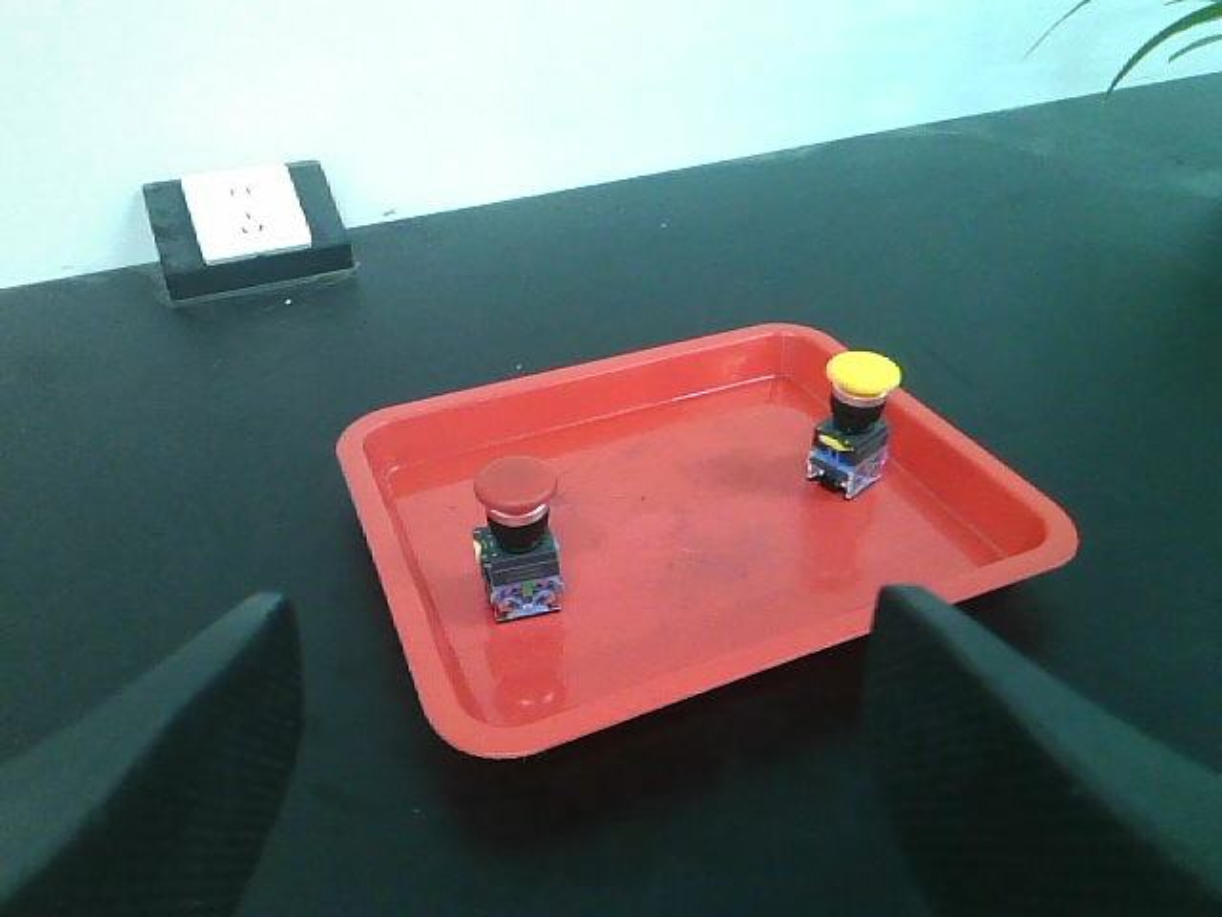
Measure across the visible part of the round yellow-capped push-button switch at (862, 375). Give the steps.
True size ~ 3.8 cm
Edge pixels: (827, 375), (900, 375)
Apparent size = 900 - 827 = 73 px
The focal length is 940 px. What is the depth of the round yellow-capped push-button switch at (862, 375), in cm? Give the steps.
Distance from the camera = focal length * true size / apparent size = 940 * 3.8 / 73 = 48.9 cm
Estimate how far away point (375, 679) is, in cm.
43.1
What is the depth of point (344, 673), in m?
0.436
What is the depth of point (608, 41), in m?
0.907
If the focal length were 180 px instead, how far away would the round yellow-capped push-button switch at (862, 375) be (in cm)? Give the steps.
Distance from the camera = focal length * true size / apparent size = 180 * 3.8 / 73 = 9.4 cm
